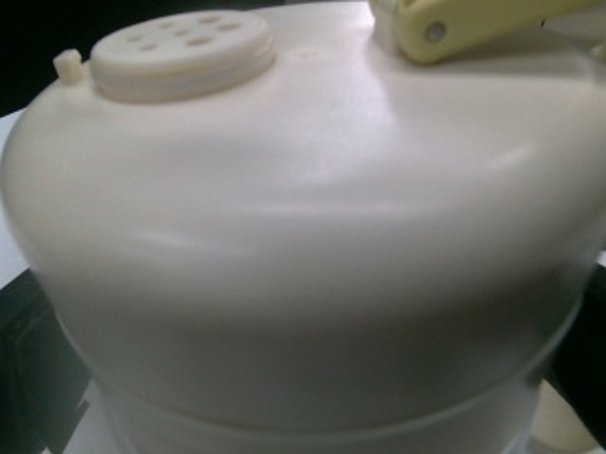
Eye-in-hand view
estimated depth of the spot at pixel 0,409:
6.1cm
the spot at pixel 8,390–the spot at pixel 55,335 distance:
1.0cm
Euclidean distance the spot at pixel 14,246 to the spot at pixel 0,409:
17.9cm
